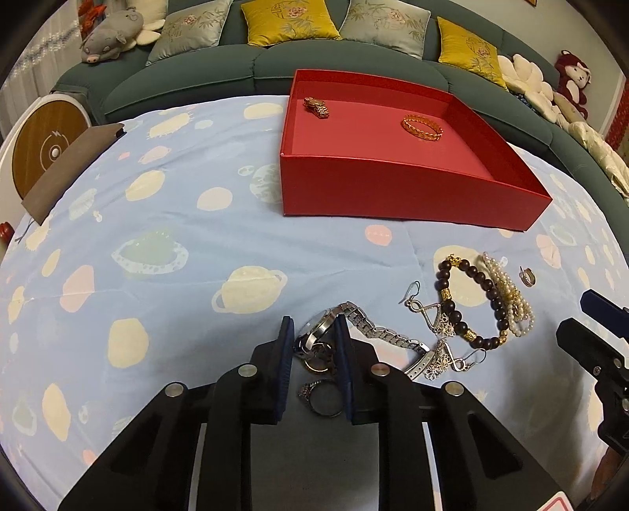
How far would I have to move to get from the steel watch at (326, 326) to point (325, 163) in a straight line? About 3.4 in, straight-line.
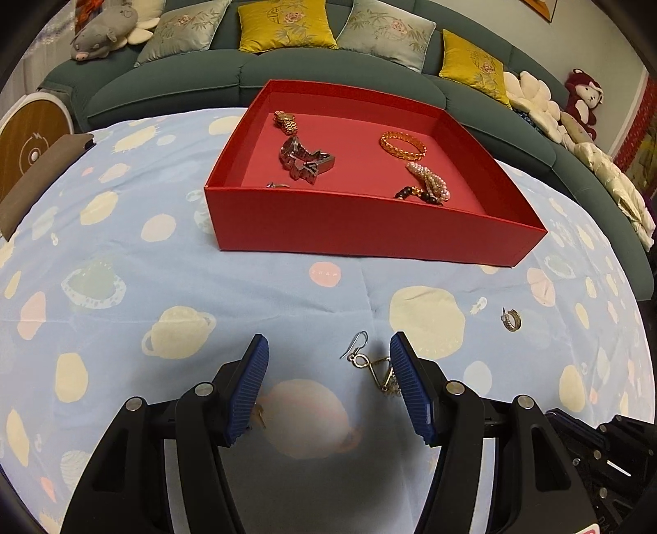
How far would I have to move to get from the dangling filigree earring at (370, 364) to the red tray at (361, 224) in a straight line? About 3.0 in, straight-line.
